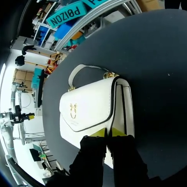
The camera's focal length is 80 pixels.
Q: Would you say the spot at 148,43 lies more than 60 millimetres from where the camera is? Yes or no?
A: yes
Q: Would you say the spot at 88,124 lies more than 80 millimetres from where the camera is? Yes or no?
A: yes
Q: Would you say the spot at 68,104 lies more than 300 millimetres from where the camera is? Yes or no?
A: no
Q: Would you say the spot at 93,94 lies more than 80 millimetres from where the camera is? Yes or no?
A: yes
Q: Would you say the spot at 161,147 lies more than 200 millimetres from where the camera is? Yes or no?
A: no
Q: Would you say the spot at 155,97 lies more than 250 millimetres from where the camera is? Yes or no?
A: no
